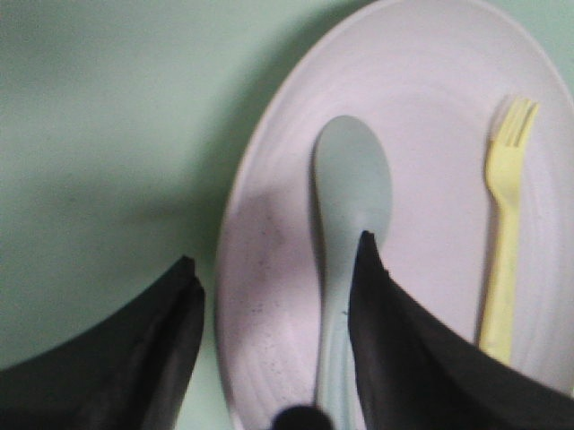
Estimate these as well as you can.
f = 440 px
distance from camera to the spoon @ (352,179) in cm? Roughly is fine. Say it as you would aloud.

Eighteen centimetres.

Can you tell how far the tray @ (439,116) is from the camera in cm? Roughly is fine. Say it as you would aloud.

Twenty-two centimetres.

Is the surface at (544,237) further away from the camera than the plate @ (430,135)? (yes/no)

Yes.

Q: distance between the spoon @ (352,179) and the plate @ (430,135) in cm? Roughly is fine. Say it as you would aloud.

Seven centimetres.

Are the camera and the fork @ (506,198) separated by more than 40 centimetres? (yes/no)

No.

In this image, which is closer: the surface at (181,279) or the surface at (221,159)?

The surface at (181,279).

